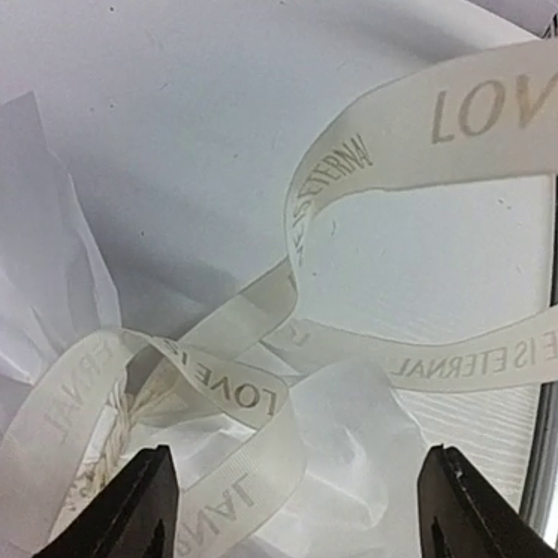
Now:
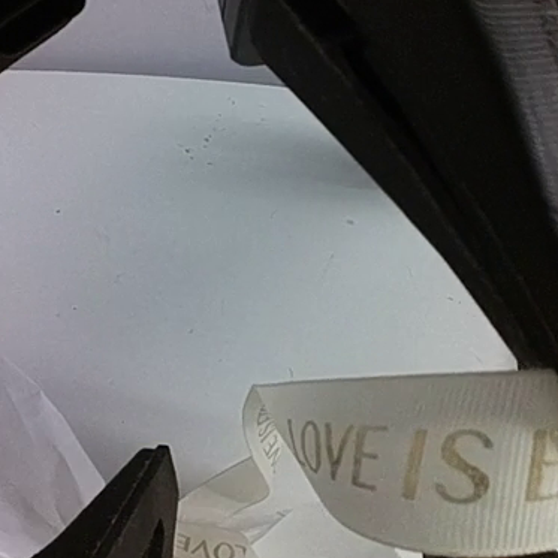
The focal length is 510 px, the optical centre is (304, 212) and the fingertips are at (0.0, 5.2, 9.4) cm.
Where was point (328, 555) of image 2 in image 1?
[346, 423]
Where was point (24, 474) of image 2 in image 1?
[37, 256]
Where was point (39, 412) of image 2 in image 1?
[64, 191]
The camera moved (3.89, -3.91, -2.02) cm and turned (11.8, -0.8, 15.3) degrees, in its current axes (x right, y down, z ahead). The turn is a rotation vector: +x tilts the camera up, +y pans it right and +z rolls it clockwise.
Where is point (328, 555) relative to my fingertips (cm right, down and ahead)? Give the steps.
In image 1: (346, 423)
Lens distortion: large, but it has little effect on this depth
With the camera's turn undone = (346, 423) rotated by (-11.8, 0.8, -15.3) degrees = (434, 536)
Disparity in x = 434 - 328 = 106 px
Pixels from centre = 434 - 304 = 130 px
Depth = (focal length × move right - pixels from centre × move ahead) / disparity = (510 × 3.89 - 130 × (-2.02)) / 106 = (1983.9 - (-262.6)) / 106 = 2246.5 / 106 = 21.2 cm
Right of the camera ≈ 1.2 cm
Down from the camera ≈ 16.9 cm
From the fingertips = (right, down, depth) - fingertips = (1.2, 16.9, 21.2) - (0.0, 5.2, 9.4) = (1.2, 11.7, 11.8) cm
Would closing now pinch that exact spot? no
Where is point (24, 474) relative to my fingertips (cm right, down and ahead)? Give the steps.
In image 1: (37, 256)
Lens distortion: too large to triangulate
Depth by eye ≈ 18.2 cm
Right of the camera ≈ -12.4 cm
Down from the camera ≈ 11.6 cm
From the fingertips = (right, down, depth) - fingertips = (-12.4, 11.6, 18.2) - (0.0, 5.2, 9.4) = (-12.4, 6.4, 8.8) cm
Would closing now pinch that exact spot? no
